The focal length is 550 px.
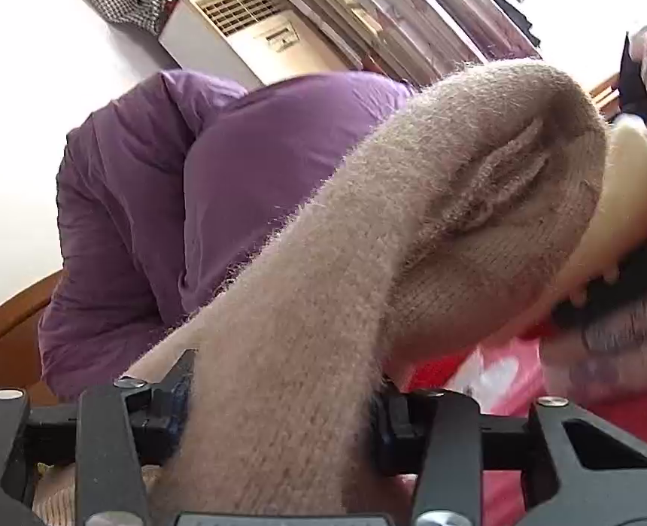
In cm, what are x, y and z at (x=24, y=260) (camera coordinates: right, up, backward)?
(-88.0, -0.3, -149.1)

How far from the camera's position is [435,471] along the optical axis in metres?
0.073

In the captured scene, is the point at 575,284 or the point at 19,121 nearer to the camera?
the point at 575,284

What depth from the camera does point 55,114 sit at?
1.730m

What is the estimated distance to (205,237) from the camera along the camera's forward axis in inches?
27.40

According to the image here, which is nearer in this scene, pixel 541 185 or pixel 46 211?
pixel 541 185

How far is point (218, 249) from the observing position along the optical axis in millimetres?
683

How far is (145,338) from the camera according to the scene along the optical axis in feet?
2.974

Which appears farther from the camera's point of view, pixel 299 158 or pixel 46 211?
pixel 46 211

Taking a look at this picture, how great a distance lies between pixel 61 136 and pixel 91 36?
514 mm

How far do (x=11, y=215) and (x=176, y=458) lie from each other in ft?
5.594

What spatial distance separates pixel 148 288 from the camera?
3.063 ft

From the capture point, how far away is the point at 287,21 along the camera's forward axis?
2.074 metres

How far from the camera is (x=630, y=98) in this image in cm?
88.2

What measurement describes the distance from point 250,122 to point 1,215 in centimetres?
120.4

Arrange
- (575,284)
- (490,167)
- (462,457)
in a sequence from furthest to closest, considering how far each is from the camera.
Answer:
1. (575,284)
2. (490,167)
3. (462,457)

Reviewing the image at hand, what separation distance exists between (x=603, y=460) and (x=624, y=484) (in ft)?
0.035

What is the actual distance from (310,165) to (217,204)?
127 millimetres

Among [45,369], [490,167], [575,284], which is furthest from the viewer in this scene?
[45,369]

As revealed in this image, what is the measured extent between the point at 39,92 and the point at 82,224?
1.144 meters

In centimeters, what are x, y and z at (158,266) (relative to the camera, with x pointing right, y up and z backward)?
(-25.8, -0.6, -85.4)

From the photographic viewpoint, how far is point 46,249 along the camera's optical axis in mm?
1545

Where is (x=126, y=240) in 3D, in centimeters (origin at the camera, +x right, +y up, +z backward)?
(-31.7, 3.5, -86.8)
